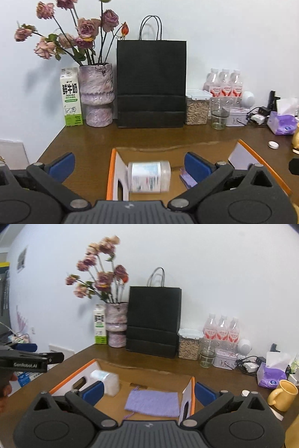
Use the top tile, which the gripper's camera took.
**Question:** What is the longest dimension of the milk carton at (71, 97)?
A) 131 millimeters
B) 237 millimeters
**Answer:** B

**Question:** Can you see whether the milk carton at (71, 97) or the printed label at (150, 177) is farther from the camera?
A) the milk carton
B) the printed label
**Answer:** A

